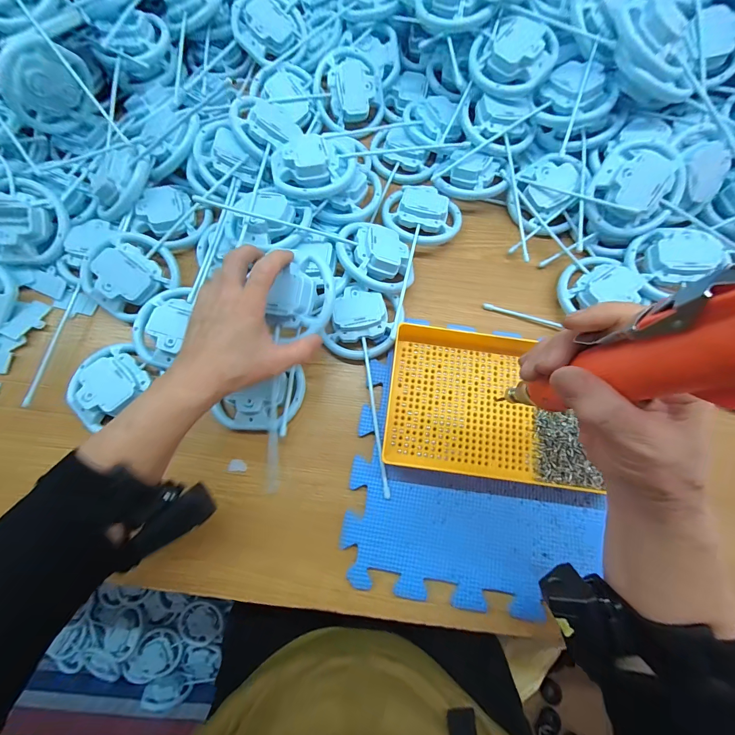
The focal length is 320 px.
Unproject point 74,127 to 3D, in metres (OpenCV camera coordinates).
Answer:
(-0.423, -0.346, 0.461)

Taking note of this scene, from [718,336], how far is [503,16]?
0.531 meters

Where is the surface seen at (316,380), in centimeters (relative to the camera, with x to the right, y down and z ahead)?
(-5.9, 1.5, 36.9)

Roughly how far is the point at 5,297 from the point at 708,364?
63.1cm

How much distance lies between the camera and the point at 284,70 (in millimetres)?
458

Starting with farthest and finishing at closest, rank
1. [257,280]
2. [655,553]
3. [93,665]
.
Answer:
[93,665]
[257,280]
[655,553]

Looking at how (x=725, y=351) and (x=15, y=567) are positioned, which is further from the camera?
(x=15, y=567)

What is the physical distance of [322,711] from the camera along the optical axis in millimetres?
279

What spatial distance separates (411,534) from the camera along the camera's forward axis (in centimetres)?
31.9

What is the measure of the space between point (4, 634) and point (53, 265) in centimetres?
39.5

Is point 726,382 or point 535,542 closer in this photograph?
point 726,382

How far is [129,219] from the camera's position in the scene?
40.5 cm

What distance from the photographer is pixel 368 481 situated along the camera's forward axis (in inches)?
13.15

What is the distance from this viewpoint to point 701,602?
0.184 m

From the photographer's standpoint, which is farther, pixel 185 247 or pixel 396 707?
pixel 185 247

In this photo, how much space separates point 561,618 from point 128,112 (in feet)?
2.512

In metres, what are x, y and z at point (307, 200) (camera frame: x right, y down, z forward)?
(-0.074, -0.205, 0.393)

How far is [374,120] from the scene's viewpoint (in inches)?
19.17

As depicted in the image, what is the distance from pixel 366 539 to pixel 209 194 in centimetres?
44.2

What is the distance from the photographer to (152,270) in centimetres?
38.1

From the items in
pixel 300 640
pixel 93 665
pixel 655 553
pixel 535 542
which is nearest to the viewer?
pixel 655 553

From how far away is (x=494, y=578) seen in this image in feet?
1.016

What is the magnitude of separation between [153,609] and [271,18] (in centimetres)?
119.9
